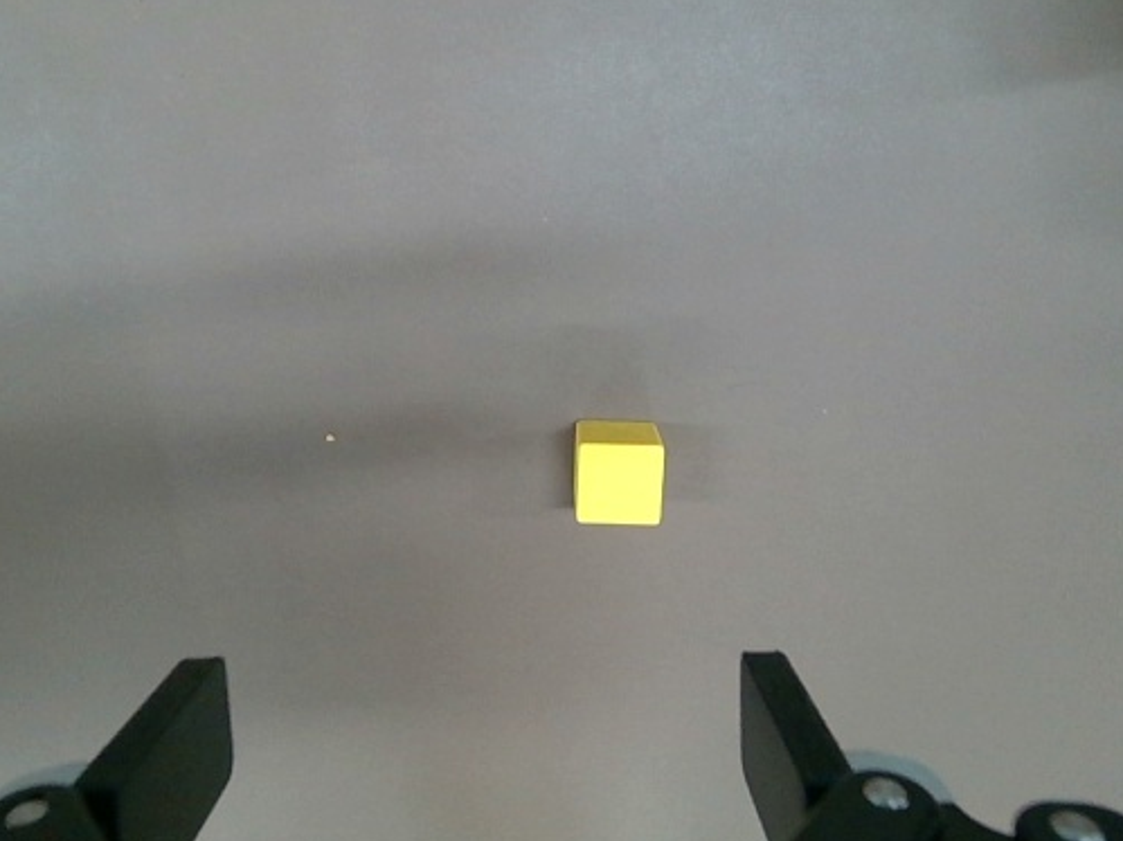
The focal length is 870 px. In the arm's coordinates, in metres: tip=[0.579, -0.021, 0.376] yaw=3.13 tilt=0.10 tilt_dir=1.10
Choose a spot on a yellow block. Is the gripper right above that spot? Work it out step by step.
Yellow block: at (620, 453)
Spot straight below the gripper: (546, 327)
Gap right in the picture ≈ 0.044 m
Gap up in the picture ≈ -0.067 m
Picture right, in the arm's axes = (cos(yaw), sin(yaw)) = (cos(3.13), sin(3.13)) = (-1.000, 0.012)
Picture up, in the arm's axes = (-sin(yaw), cos(yaw)) = (-0.012, -1.000)
Move = gap right · picture right + gap up · picture up = 0.044 · (-1.000, 0.012) + (-0.067) · (-0.012, -1.000) = (-0.043, 0.068) m
Goal = tip + move = (0.579, -0.021) + (-0.043, 0.068) = (0.536, 0.047) m
Distance to move = √((-0.043)² + 0.068²) = 0.080 m
Lined up (within 0.02 m)? 0.080 ≥ 0.02, so no
